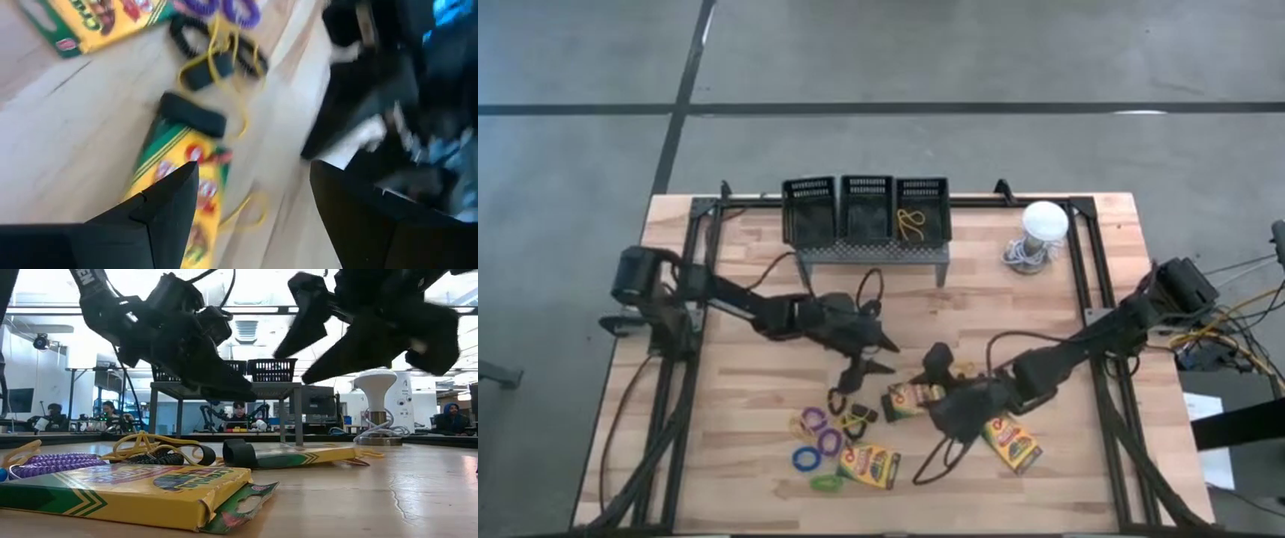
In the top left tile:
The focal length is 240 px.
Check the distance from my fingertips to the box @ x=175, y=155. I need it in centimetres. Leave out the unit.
8.8
